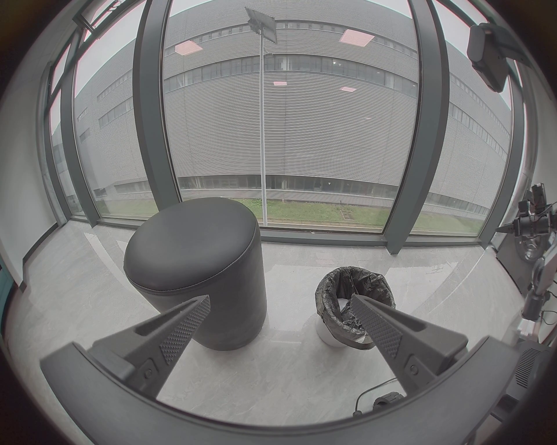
Q1. For this image, is the camera closer to the point at (344, 144) or not, when compared with the point at (236, 310)? Yes or no?
A1. No

Q2. Give an estimate of the distance between the point at (236, 310) and the point at (344, 144).
A2. In the real scene, the point at (236, 310) and the point at (344, 144) are separated by 81.8 centimetres, point to point.

Q3. What's the camera's distance to the point at (396, 229)?
A3. The point at (396, 229) sits 78.8 centimetres from the camera.

Q4. I'd like to know the distance between the point at (224, 129) and the point at (329, 135).
A4. The distance from the point at (224, 129) to the point at (329, 135) is 53.7 centimetres.

Q5. Guess how far the point at (224, 129) is from the lens.
A5. Measured from the camera, the point at (224, 129) is 67.2 centimetres away.

Q6. Is the point at (230, 284) further back in the scene than the point at (361, 215)? Yes or no?
A6. No

Q7. From where this photo was taken, how far away is the point at (329, 135)?
A7. From where the picture was taken, the point at (329, 135) is about 65.8 centimetres away.

Q8. What is the distance between the point at (396, 229) and the point at (361, 215), measured point to point?
A8. Going straight from the point at (396, 229) to the point at (361, 215) covers 24.0 centimetres.

